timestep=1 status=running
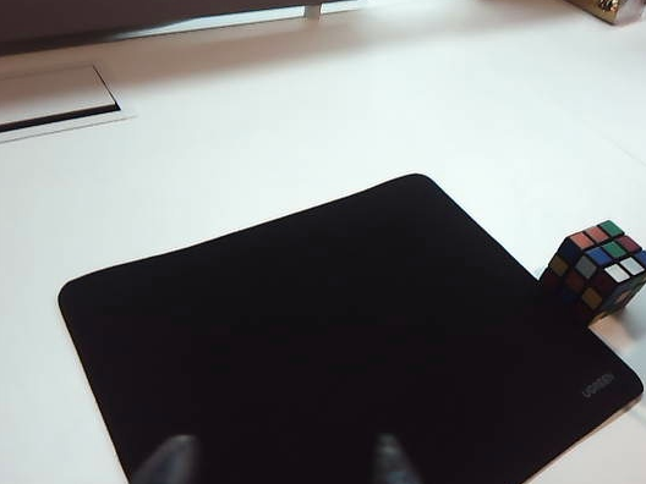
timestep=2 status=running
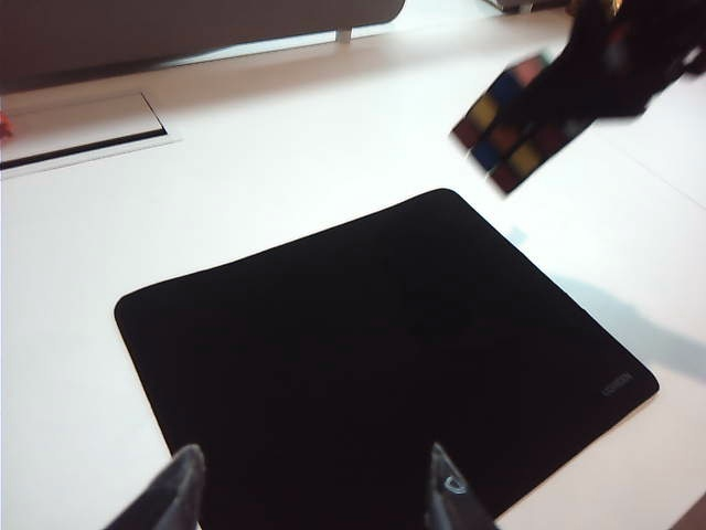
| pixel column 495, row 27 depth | 897 mm |
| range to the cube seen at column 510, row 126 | 315 mm |
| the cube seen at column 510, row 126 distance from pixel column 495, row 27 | 689 mm |
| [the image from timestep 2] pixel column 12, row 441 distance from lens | 329 mm |
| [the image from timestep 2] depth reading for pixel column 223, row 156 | 555 mm |
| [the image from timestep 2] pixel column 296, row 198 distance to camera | 526 mm |
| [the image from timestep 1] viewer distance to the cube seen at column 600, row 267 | 440 mm |
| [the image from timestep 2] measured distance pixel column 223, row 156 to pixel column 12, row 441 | 336 mm |
